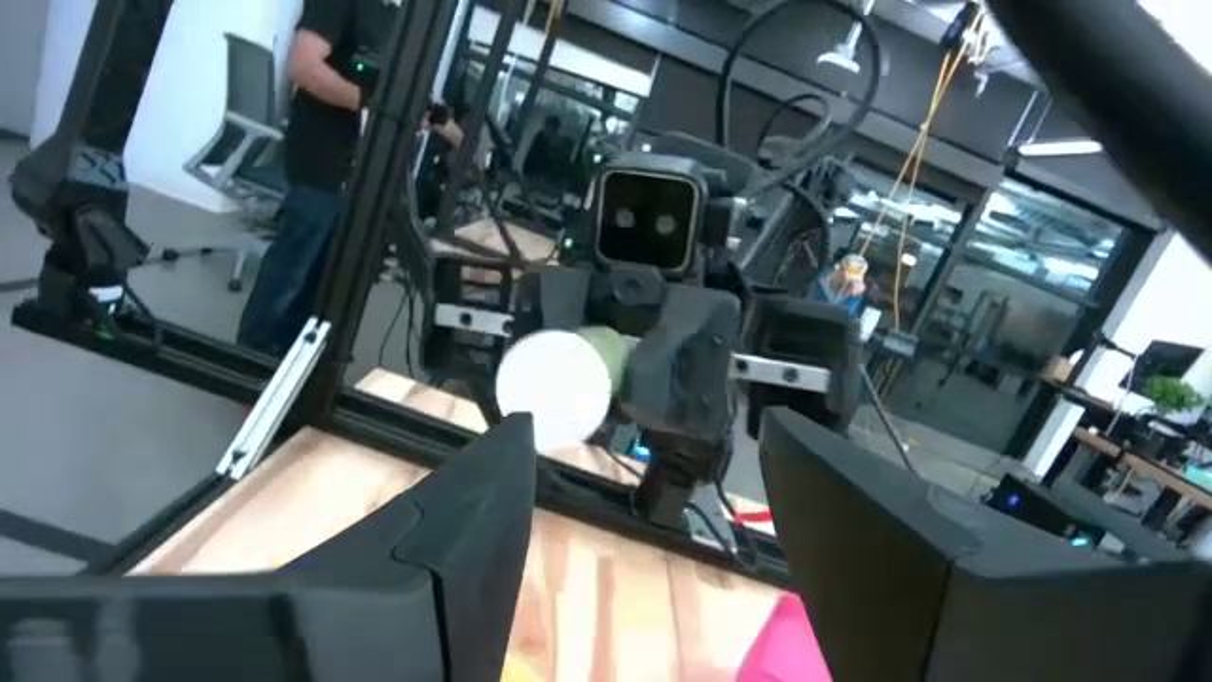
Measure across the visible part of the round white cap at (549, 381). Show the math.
Real size ≈ 2.8 cm
Opposite edges: (515, 345), (595, 430)
Size in pixels = √((595 - 515)² + (430 - 345)²) = 117 px
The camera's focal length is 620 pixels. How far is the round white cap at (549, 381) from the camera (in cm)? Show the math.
Distance from the camera = focal length × real size / size in pixels = 620 × 2.8 / 117 = 14.8 cm
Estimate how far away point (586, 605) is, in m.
0.499
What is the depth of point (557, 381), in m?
0.146
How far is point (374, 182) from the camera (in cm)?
52.9
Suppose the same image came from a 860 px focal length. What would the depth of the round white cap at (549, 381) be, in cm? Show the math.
Distance from the camera = focal length × real size / size in pixels = 860 × 2.8 / 117 = 20.6 cm
